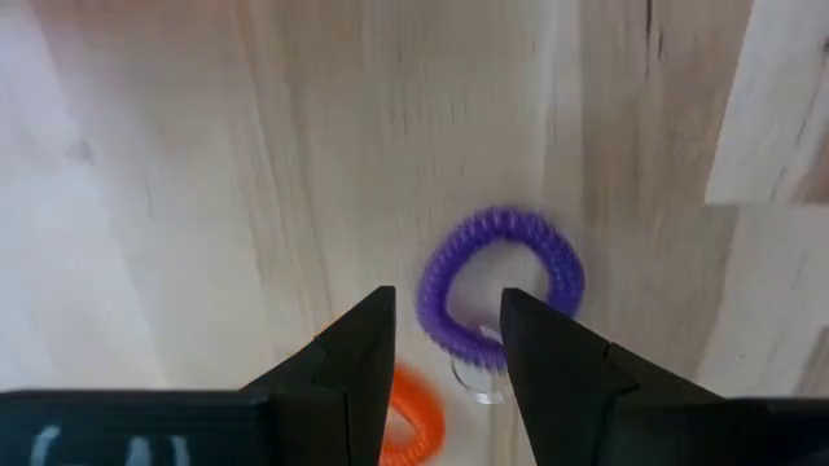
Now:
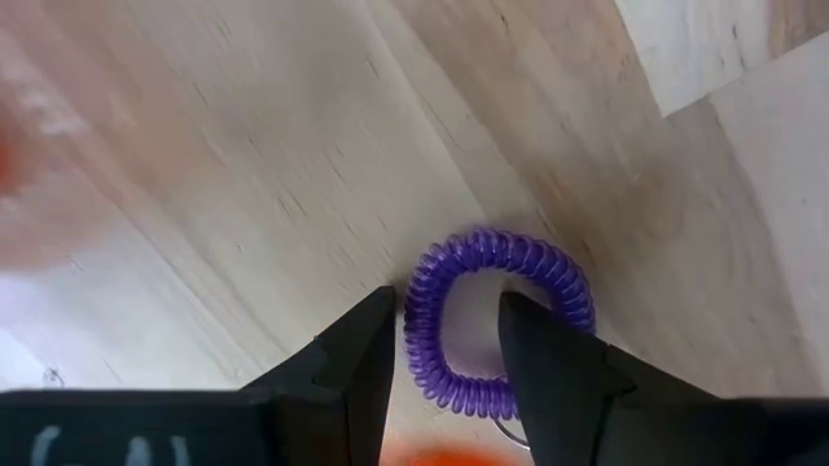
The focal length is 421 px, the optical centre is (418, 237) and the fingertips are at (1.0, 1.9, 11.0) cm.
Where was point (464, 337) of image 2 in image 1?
[471, 290]
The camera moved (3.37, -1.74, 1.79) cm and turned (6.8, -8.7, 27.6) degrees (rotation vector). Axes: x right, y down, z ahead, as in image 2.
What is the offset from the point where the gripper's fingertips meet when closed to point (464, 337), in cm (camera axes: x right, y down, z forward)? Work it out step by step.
Match in image 1: (471, 290)
Lens distortion: small
With the camera's turn undone = (471, 290) rotated by (-6.8, 8.7, -27.6) degrees = (569, 294)
Shift in x = 569 - 464 = 105 px
Pixels from centre = 569 - 418 = 151 px
Depth = (focal length · move right - pixels from centre · move ahead) / shift = (421 · 3.37 - 151 · 1.79) / 105 = (1418.77 - 270.29) / 105 = 1148.48 / 105 = 10.9 cm
Right of the camera = (x - centre x) · depth / focal length = (464 - 418) · 10.9 / 421 = 1.2 cm
Down from the camera = (y - centre y) · depth / focal length = (337 - 237) · 10.9 / 421 = 2.6 cm
From the fingertips = (right, down, depth) - fingertips = (1.2, 2.6, 10.9) - (1.0, 1.9, 11.0) = (0.2, 0.7, -0.1) cm
Between the fingers? yes
